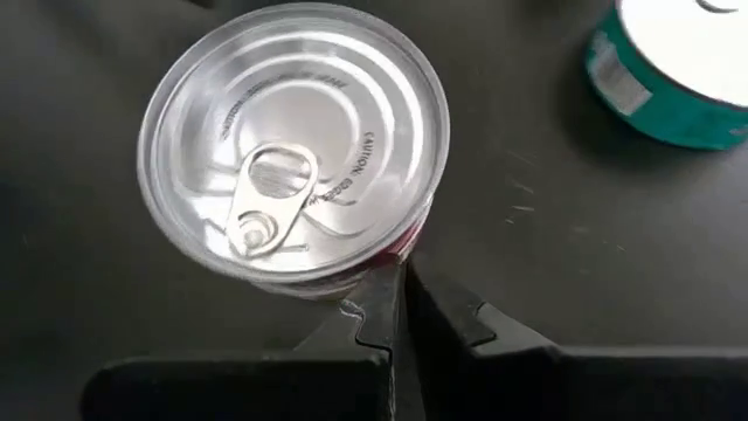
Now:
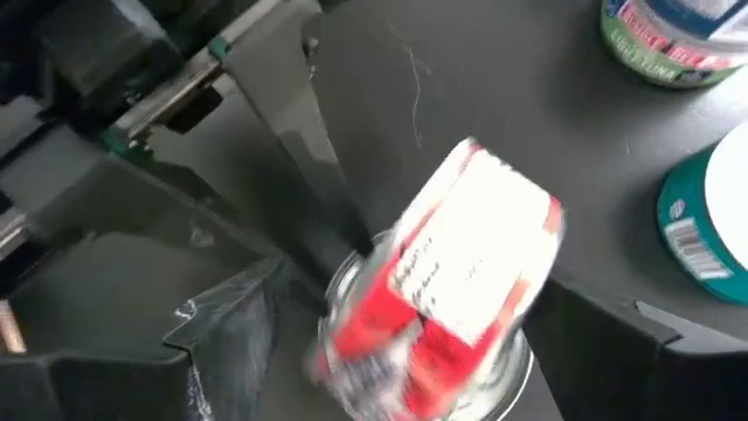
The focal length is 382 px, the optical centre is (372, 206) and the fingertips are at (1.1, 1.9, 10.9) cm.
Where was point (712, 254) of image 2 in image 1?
[630, 77]
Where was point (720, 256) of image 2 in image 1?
[638, 76]
